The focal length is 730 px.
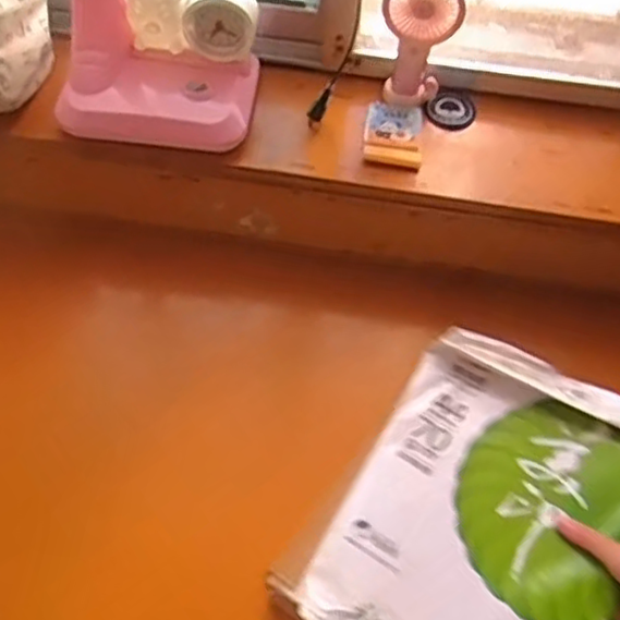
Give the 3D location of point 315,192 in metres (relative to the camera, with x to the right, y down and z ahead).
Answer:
(0.006, -0.128, 0.787)

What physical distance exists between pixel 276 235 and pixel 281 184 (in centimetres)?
8.4

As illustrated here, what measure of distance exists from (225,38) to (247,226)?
0.678 feet

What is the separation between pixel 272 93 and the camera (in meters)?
0.862

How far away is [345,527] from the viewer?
2.199 ft

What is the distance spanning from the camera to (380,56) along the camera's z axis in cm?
81.9

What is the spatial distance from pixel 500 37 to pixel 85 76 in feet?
1.875

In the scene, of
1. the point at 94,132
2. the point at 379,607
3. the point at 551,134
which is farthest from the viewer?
the point at 551,134

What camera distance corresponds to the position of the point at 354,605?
630 mm

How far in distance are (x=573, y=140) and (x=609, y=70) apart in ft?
0.414

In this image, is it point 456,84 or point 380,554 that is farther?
point 456,84

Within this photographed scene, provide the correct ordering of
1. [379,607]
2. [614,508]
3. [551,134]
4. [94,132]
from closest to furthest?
[379,607] < [614,508] < [94,132] < [551,134]

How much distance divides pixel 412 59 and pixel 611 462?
0.464m

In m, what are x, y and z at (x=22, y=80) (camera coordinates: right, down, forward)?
(-0.312, -0.250, 0.776)

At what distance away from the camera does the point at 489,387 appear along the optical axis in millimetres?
761

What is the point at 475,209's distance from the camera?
77.1 cm

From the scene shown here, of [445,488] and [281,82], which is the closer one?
[445,488]

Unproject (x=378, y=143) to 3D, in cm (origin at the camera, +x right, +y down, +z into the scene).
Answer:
(7.6, -18.5, 80.3)

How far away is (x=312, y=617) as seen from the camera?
2.048 feet

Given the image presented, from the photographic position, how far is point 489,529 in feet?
2.212

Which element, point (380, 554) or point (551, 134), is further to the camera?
point (551, 134)

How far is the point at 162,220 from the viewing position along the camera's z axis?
850 millimetres

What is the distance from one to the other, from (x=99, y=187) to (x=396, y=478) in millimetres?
461
